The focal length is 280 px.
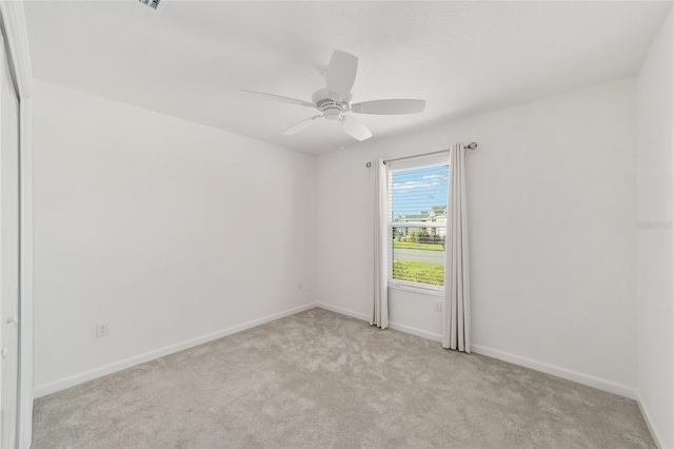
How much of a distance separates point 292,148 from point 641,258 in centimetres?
373

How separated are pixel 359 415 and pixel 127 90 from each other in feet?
10.1

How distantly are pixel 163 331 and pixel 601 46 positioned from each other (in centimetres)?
418

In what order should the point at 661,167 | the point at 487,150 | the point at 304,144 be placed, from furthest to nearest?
1. the point at 304,144
2. the point at 487,150
3. the point at 661,167

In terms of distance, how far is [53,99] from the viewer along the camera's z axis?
2.19 metres

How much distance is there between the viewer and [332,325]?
11.9 ft

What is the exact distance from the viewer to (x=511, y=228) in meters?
2.68

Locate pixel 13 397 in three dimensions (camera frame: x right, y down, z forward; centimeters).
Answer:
(-173, 93, 150)

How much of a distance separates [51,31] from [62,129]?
0.90 meters

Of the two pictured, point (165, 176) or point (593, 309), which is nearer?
point (593, 309)

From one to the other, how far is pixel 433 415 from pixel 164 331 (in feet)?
8.38

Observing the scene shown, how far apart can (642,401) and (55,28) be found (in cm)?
444

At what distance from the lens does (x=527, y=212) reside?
2.59m

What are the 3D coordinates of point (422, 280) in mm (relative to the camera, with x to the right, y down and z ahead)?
(1036, 680, 3381)

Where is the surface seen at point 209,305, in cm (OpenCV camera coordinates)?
(-144, 91, 316)

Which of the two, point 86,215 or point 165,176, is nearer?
point 86,215

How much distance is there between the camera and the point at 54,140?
221 cm

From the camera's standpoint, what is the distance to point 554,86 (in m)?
2.28

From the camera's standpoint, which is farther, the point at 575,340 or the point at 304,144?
the point at 304,144

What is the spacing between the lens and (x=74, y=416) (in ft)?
6.19

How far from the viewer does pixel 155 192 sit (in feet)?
9.03

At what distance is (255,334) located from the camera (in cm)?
330

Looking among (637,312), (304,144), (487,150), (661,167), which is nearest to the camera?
(661,167)
